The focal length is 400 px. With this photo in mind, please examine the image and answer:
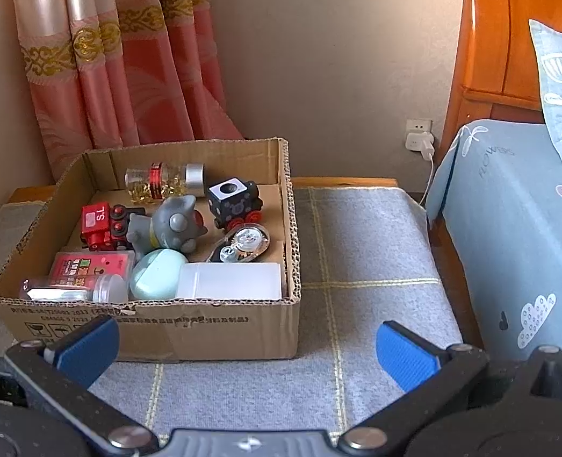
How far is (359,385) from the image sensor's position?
299 millimetres

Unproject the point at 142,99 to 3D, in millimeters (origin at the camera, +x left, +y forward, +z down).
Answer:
(269, 722, -255)

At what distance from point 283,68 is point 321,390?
0.97 metres

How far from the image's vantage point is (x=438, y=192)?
1.07 metres

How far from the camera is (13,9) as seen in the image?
1.476 ft

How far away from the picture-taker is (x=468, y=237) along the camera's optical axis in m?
0.92

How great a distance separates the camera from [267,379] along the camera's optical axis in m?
0.30

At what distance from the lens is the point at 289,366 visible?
0.31 meters

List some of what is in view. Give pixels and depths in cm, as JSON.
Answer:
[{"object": "grey mat", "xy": [360, 247], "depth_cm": 42.5}]

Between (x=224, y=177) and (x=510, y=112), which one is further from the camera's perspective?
(x=510, y=112)

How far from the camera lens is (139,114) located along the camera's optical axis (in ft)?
2.44

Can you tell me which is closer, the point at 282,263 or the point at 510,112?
the point at 282,263

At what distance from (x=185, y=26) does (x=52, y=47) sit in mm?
321

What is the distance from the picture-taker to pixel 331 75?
1.09m

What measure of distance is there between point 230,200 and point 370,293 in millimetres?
163

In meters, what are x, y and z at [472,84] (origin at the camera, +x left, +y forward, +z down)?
(-0.501, 0.903, -0.367)

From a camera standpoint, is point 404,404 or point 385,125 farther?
point 385,125

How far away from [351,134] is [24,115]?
93.1 cm
